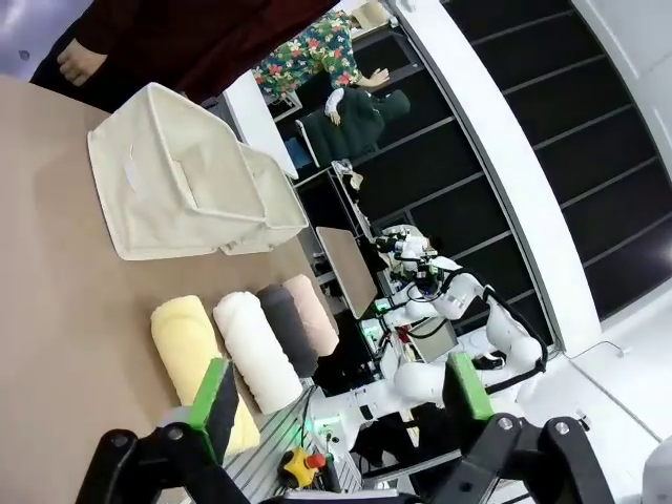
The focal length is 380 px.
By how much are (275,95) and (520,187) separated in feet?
9.591

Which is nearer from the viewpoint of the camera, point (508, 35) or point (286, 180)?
point (286, 180)

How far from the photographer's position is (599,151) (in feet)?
11.582

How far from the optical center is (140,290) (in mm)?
480

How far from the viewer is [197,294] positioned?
614 millimetres

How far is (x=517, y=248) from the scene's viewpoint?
13.285ft

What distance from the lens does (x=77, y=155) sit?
442 millimetres

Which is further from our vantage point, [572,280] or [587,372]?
[572,280]

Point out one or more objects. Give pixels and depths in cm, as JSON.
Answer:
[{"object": "yellow towel", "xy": [196, 358], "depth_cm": 44.2}]

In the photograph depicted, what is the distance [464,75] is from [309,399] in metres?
4.068

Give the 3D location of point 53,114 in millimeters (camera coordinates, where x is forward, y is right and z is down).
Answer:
(408, -401, -203)

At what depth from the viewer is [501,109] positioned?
3.810m

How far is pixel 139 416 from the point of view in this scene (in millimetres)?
378

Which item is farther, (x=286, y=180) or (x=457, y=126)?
(x=457, y=126)

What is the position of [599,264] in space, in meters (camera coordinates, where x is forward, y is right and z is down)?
(3.637, 3.012, 0.071)

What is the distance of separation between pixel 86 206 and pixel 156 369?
23.7 centimetres

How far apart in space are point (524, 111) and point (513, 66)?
57.7 centimetres

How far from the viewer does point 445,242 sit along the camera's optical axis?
13.893ft
